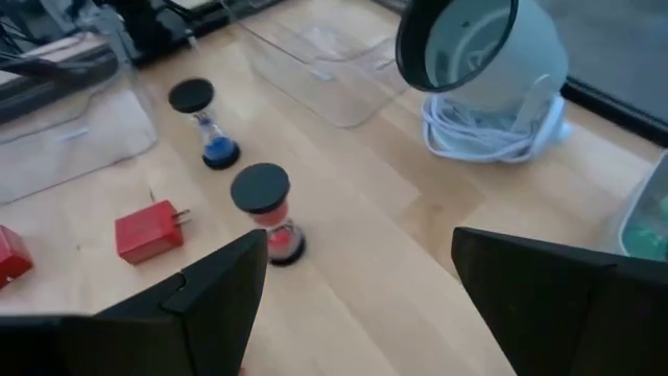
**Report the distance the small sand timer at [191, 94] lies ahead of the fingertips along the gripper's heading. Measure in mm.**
Around 257mm to go.

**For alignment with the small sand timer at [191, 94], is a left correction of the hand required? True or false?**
True.

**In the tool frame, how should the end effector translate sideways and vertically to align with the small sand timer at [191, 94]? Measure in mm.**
You'd move 154mm left and 23mm up.

